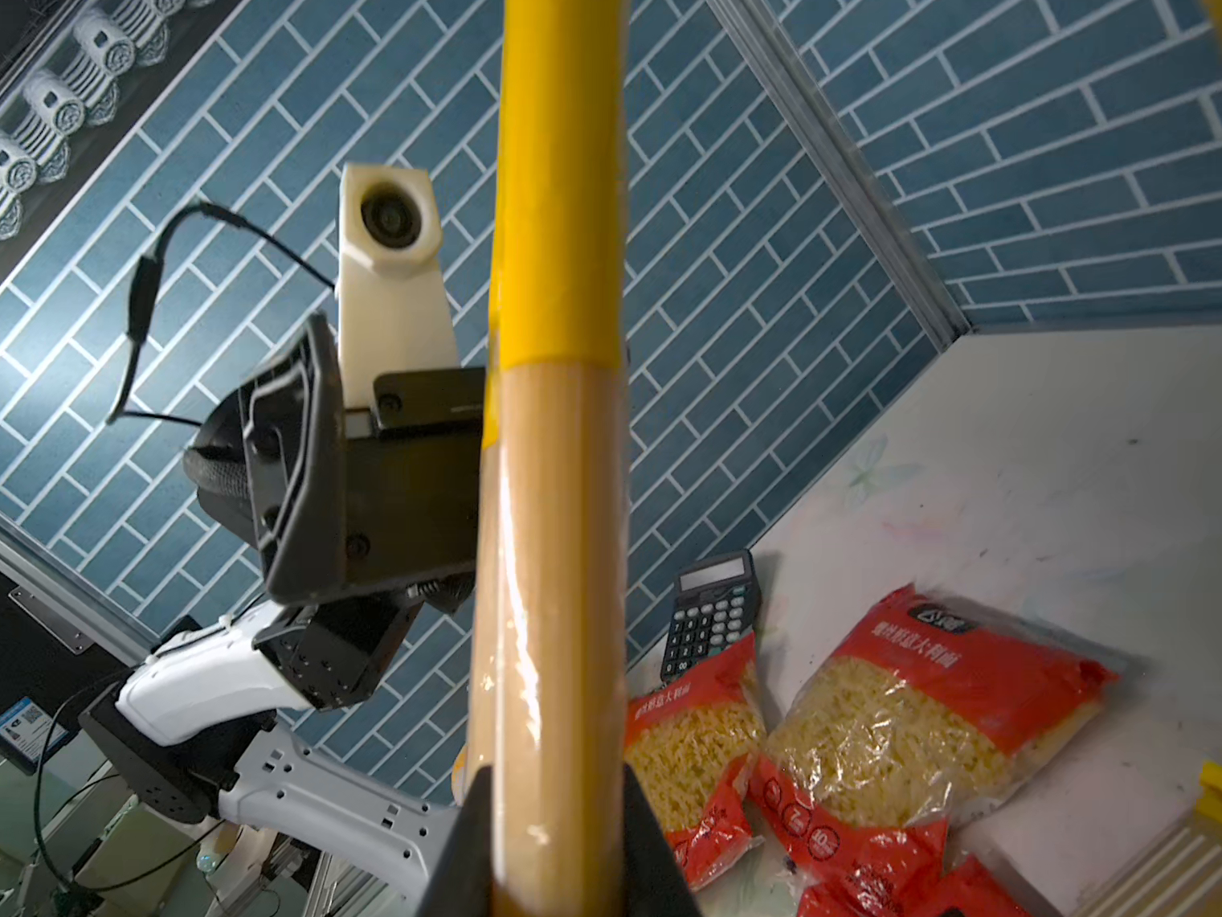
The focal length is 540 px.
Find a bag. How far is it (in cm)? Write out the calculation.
Position in the image: (938, 707)
Endpoints: (796, 862), (1012, 630)
Size in pixels = sqrt((1012 - 796)^2 + (862 - 630)^2) = 317 px
True size ≈ 20.5 cm
Depth = focal length * true size / size in pixels = 540 * 20.5 / 317 = 34.9 cm
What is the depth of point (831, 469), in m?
0.69
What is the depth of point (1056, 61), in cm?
44.4
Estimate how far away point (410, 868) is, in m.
0.41
